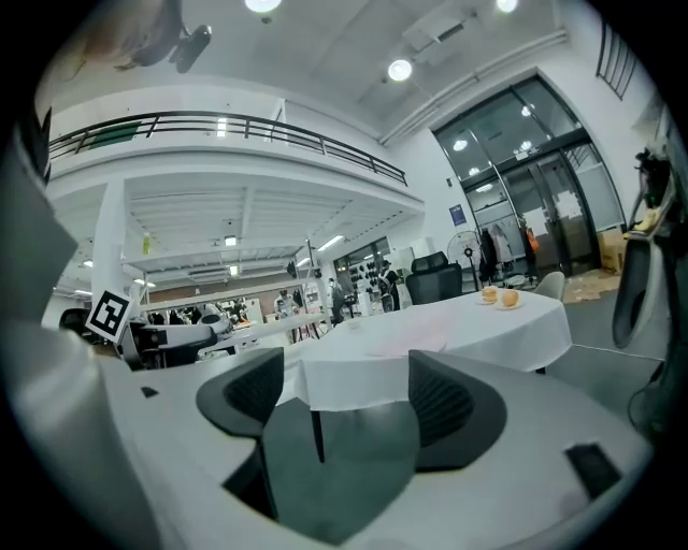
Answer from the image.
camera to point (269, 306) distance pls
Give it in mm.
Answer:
Approximately 5488 millimetres.
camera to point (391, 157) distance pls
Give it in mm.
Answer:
Approximately 4235 millimetres.
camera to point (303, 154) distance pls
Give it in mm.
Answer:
Approximately 1832 millimetres.
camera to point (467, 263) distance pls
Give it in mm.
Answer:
Approximately 3058 millimetres.
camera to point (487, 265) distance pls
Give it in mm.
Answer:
Approximately 2823 millimetres.
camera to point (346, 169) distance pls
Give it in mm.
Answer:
Approximately 2260 millimetres.
